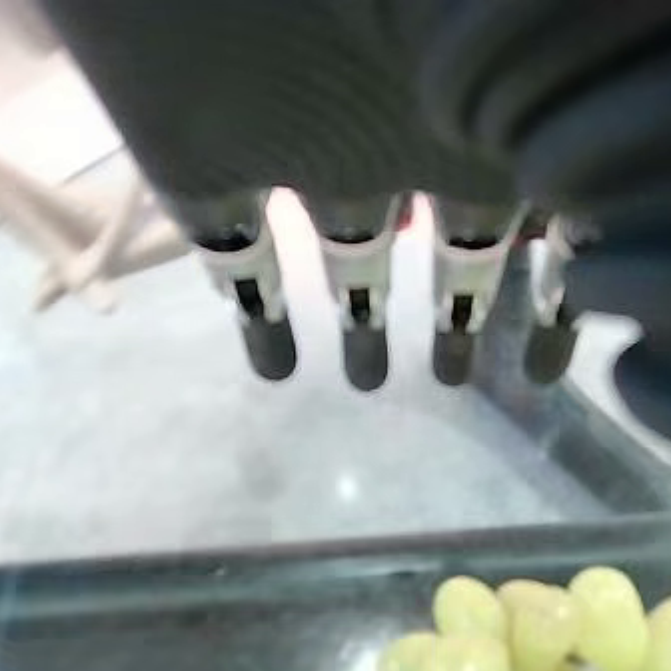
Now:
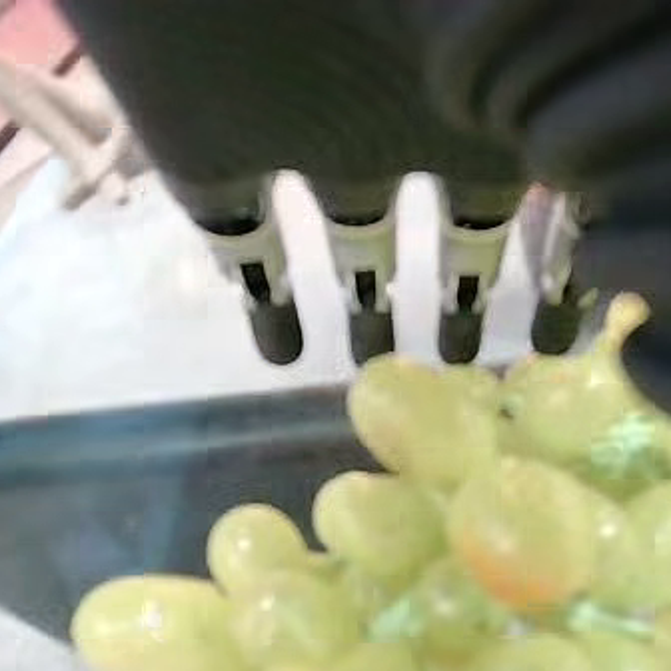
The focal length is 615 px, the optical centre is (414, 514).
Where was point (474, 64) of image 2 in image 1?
on the gripper
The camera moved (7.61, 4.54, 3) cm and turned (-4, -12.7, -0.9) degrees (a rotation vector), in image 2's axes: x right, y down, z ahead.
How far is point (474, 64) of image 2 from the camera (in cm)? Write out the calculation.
In image 1: it moves with the camera, so can't triangulate
Depth ≈ 5.2 cm
